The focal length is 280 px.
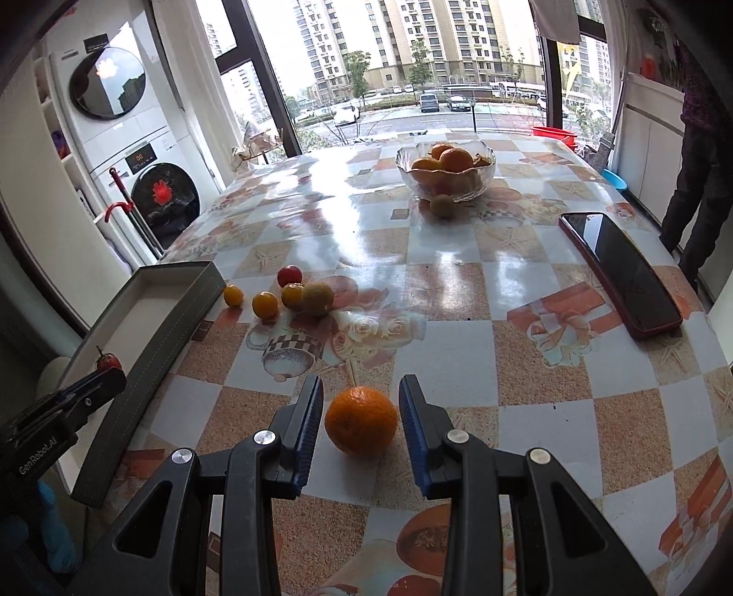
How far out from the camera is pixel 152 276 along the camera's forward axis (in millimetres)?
340

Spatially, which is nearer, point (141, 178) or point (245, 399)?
point (245, 399)

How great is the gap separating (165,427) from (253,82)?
1.975 metres

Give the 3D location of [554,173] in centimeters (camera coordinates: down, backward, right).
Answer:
(-21.1, -30.9, 29.3)

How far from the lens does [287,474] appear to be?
0.218ft

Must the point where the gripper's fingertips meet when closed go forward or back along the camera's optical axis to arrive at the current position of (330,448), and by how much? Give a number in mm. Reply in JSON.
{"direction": "forward", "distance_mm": 22}

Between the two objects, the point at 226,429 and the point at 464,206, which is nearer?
the point at 226,429

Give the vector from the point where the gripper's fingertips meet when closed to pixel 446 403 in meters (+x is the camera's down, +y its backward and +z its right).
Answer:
(0.016, -0.025, 0.050)

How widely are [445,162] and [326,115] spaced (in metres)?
3.061

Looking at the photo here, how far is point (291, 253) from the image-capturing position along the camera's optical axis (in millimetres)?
303

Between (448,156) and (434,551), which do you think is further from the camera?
(448,156)

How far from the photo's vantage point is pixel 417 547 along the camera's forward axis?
0.334ft

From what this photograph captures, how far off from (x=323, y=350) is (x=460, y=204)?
230 mm

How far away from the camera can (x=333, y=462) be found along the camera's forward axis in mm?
145

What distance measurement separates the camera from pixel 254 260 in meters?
0.314

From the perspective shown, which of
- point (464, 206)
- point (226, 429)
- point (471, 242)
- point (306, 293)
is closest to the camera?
point (226, 429)

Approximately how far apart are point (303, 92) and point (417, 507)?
341.8cm

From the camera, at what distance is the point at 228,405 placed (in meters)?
0.187

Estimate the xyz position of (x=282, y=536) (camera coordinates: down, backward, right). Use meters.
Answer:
(0.124, -0.117, -0.043)

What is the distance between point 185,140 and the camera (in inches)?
53.87

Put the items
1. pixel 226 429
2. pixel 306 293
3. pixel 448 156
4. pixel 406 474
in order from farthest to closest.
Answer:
1. pixel 448 156
2. pixel 306 293
3. pixel 226 429
4. pixel 406 474

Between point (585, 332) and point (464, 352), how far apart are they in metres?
0.096

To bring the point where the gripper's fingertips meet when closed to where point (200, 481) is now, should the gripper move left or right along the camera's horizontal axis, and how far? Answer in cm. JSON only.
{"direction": "left", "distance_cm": 4.6}

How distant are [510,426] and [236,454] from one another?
0.139 metres

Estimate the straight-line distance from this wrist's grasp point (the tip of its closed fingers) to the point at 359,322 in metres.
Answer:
0.088

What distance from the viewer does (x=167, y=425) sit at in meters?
0.183

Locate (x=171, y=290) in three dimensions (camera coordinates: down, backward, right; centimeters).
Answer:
(-3.1, -32.1, -25.5)
